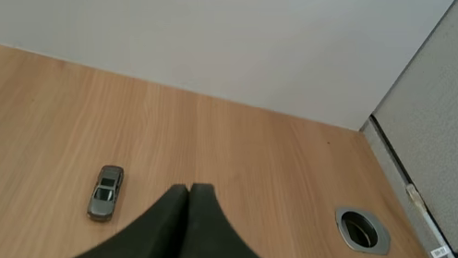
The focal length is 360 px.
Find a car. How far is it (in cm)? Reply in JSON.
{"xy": [103, 198], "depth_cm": 37.6}
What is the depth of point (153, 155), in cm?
47.2
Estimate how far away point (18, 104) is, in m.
0.458
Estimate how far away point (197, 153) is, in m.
0.505
